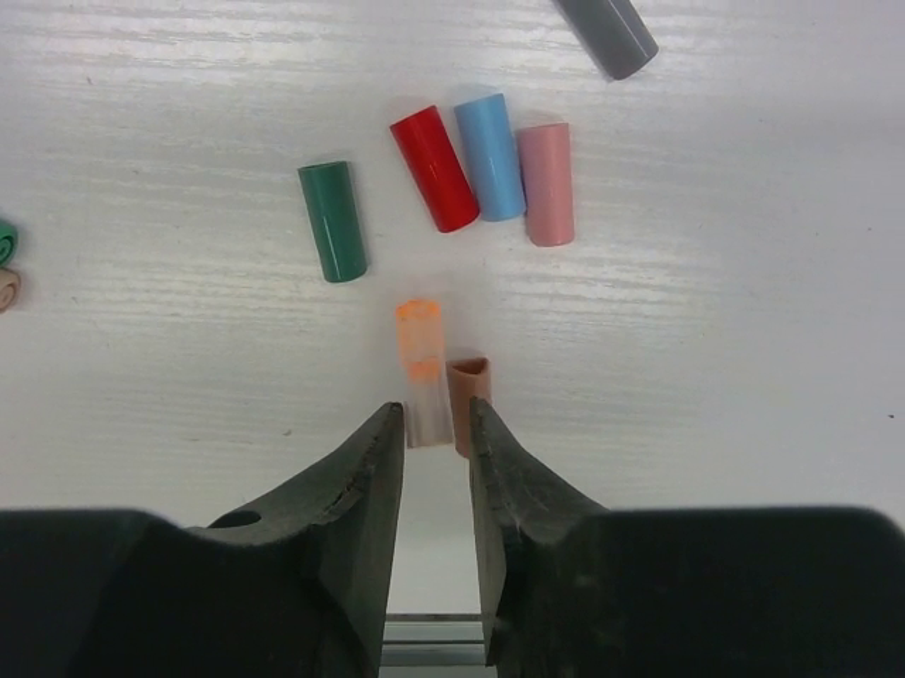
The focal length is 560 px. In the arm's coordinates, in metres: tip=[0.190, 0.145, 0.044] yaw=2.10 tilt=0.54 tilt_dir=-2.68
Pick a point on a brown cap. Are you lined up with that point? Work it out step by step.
Brown cap: pixel (467, 375)
Spot straight below the gripper: (435, 386)
Gap right in the picture ≈ 0.010 m
Gap up in the picture ≈ 0.003 m
Picture right, in the arm's axes = (cos(yaw), sin(yaw)) = (cos(2.10), sin(2.10)) = (-0.505, 0.863)
Picture up, in the arm's axes = (-sin(yaw), cos(yaw)) = (-0.863, -0.505)
Move = gap right * picture right + gap up * picture up = 0.010 * (-0.505, 0.863) + 0.003 * (-0.863, -0.505) = (-0.008, 0.007) m
New position = tip + move = (0.190, 0.145) + (-0.008, 0.007) = (0.182, 0.152) m
Length of the move = sqrt((-0.008)^2 + 0.007^2) = 0.011 m
Lined up (within 0.02 m)? 0.011 < 0.02, so yes
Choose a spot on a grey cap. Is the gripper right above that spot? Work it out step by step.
Grey cap: pixel (611, 28)
Spot straight below the gripper: (435, 386)
Gap right in the picture ≈ 0.044 m
Gap up in the picture ≈ 0.095 m
Picture right, in the arm's axes = (cos(yaw), sin(yaw)) = (cos(2.10), sin(2.10)) = (-0.505, 0.863)
Picture up, in the arm's axes = (-sin(yaw), cos(yaw)) = (-0.863, -0.505)
Move = gap right * picture right + gap up * picture up = 0.044 * (-0.505, 0.863) + 0.095 * (-0.863, -0.505) = (-0.104, -0.010) m
New position = tip + move = (0.190, 0.145) + (-0.104, -0.010) = (0.086, 0.135) m
Length of the move = sqrt((-0.104)^2 + (-0.010)^2) = 0.104 m
Lined up (within 0.02 m)? 0.104 >= 0.02, so no
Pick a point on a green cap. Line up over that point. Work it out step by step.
Green cap: pixel (328, 189)
Spot straight below the gripper: (435, 386)
Gap right in the picture ≈ -0.025 m
Gap up in the picture ≈ 0.058 m
Picture right, in the arm's axes = (cos(yaw), sin(yaw)) = (cos(2.10), sin(2.10)) = (-0.505, 0.863)
Picture up, in the arm's axes = (-sin(yaw), cos(yaw)) = (-0.863, -0.505)
Move = gap right * picture right + gap up * picture up = -0.025 * (-0.505, 0.863) + 0.058 * (-0.863, -0.505) = (-0.037, -0.051) m
New position = tip + move = (0.190, 0.145) + (-0.037, -0.051) = (0.153, 0.094) m
Length of the move = sqrt((-0.037)^2 + (-0.051)^2) = 0.063 m
Lined up already (within 0.02 m)? 0.063 >= 0.02, so no
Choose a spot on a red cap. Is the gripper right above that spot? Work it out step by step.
Red cap: pixel (422, 137)
Spot straight below the gripper: (435, 386)
Gap right in the picture ≈ -0.002 m
Gap up in the picture ≈ 0.070 m
Picture right, in the arm's axes = (cos(yaw), sin(yaw)) = (cos(2.10), sin(2.10)) = (-0.505, 0.863)
Picture up, in the arm's axes = (-sin(yaw), cos(yaw)) = (-0.863, -0.505)
Move = gap right * picture right + gap up * picture up = -0.002 * (-0.505, 0.863) + 0.070 * (-0.863, -0.505) = (-0.059, -0.037) m
New position = tip + move = (0.190, 0.145) + (-0.059, -0.037) = (0.131, 0.108) m
Length of the move = sqrt((-0.059)^2 + (-0.037)^2) = 0.070 m
Lined up (within 0.02 m)? 0.070 >= 0.02, so no
